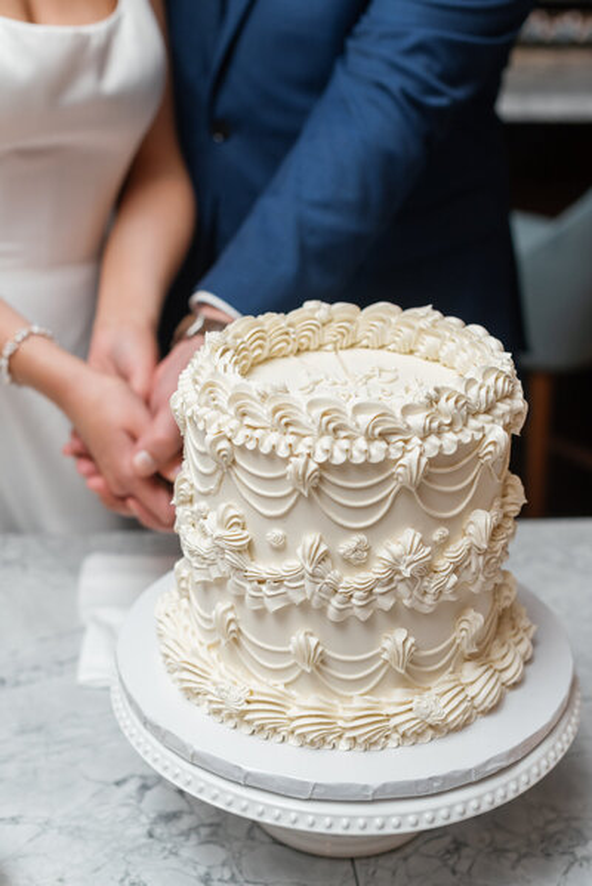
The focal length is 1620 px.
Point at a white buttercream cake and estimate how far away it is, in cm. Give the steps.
Location: (348, 528)
Edge pixels: (335, 746), (352, 306)
Size in pixels = sqrt((352 - 335)^2 + (746 - 306)^2) = 440 px
Physical size ≈ 28.5 cm
Depth = focal length * physical size / size in pixels = 1620 * 28.5 / 440 = 104.9 cm
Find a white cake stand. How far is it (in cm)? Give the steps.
Location: (348, 778)
Edge pixels: (130, 743), (561, 756)
Size in pixels = sqrt((561 - 130)^2 + (756 - 743)^2) = 431 px
Physical size ≈ 27.5 cm
Depth = focal length * physical size / size in pixels = 1620 * 27.5 / 431 = 103.4 cm
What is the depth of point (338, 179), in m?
1.432
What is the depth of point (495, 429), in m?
1.044
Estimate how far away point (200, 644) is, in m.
1.115
